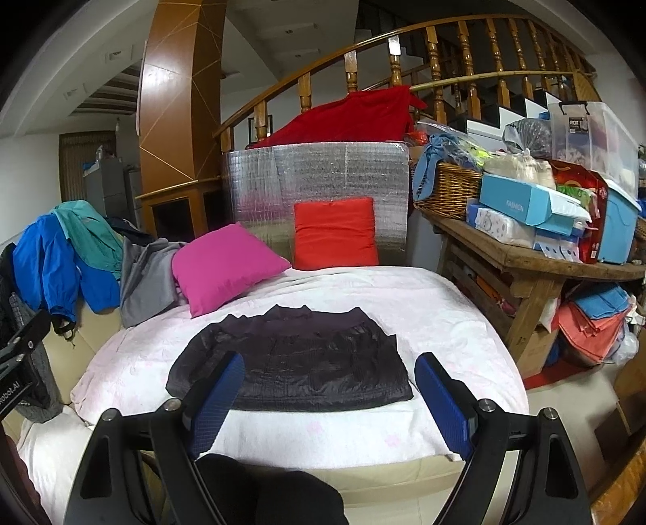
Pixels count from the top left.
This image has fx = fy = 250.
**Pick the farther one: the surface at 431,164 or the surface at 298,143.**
That would be the surface at 298,143.

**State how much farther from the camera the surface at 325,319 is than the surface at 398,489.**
About 303 millimeters further away.

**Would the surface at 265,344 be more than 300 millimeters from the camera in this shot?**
yep

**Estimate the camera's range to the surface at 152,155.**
That's 949 millimeters.

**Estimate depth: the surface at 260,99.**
I'd estimate 1060 millimeters.

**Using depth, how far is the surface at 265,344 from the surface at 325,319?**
Roughly 187 millimeters in a straight line.

